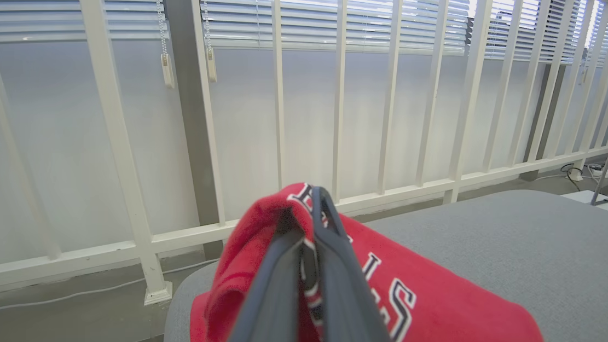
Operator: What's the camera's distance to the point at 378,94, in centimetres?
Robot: 110.7 cm
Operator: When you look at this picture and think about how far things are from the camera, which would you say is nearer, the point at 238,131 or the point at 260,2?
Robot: the point at 260,2
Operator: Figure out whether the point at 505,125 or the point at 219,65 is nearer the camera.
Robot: the point at 219,65
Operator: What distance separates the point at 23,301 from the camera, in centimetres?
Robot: 71.7 cm
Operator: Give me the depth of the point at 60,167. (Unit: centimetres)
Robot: 77.6 cm
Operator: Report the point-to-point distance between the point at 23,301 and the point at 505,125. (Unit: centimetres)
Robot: 196.7 cm
